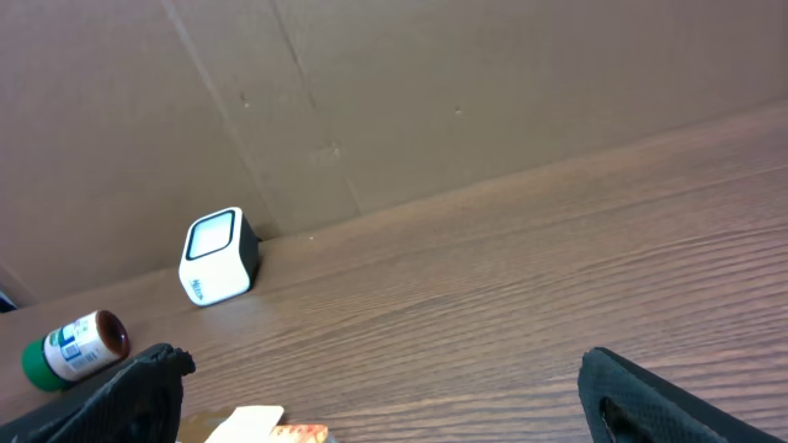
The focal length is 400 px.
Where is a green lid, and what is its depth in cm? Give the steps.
Location: (44, 379)
Opposite edges: (29, 345), (51, 390)
Span in pixels = sqrt((51 - 29)^2 + (390 - 345)^2) = 50 px
Physical span ≈ 6.0 cm
Distance = focal length * physical span / span in pixels = 400 * 6.0 / 50 = 48.0 cm
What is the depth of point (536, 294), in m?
0.36
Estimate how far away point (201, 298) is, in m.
0.55
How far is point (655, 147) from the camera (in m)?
0.52
